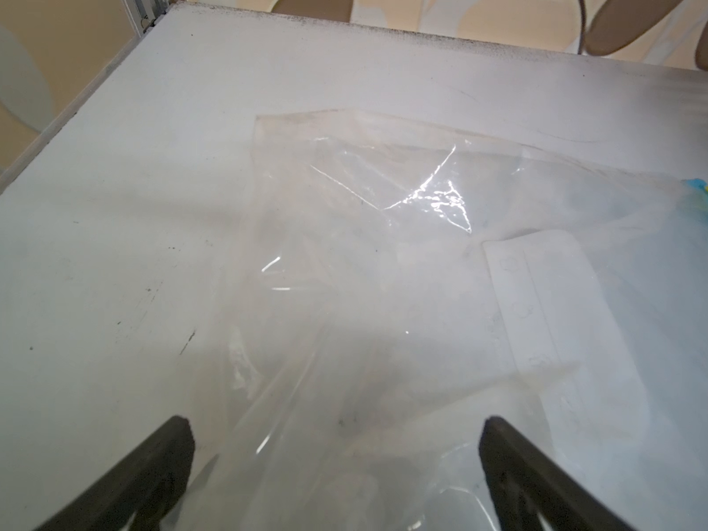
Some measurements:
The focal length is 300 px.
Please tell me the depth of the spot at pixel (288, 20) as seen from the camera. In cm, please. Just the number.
32.2
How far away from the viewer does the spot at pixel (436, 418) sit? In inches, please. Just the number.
5.4
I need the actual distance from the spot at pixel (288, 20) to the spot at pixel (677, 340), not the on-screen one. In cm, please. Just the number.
41.2
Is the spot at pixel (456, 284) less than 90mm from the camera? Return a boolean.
False
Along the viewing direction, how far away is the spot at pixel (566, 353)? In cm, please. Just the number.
16.0
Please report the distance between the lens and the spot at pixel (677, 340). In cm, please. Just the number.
17.1
